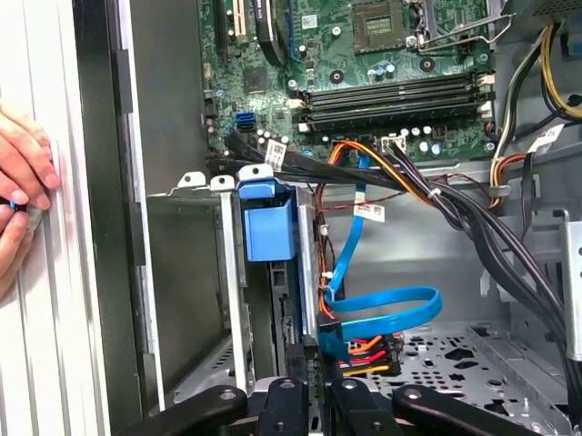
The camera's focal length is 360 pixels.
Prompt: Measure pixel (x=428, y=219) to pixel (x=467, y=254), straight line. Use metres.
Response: From pixel (x=428, y=219) to pixel (x=467, y=254) it is 0.045 metres.

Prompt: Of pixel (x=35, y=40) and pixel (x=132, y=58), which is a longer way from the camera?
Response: For pixel (x=35, y=40) versus pixel (x=132, y=58), the deeper object is pixel (x=35, y=40).

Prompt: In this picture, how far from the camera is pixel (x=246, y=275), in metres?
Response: Relative to the camera, pixel (x=246, y=275) sits at a depth of 0.187 metres.

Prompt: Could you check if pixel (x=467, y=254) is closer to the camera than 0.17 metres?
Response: No

